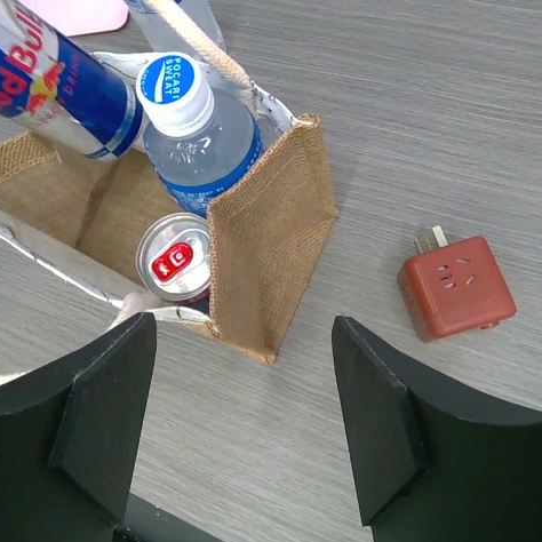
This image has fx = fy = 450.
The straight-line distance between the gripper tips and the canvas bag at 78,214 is 10.5 inches.
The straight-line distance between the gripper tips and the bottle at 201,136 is 4.0 inches.
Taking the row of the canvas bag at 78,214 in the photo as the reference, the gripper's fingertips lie below it.
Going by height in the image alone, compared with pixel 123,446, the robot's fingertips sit higher.
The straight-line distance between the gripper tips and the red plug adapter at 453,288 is 7.6 inches.
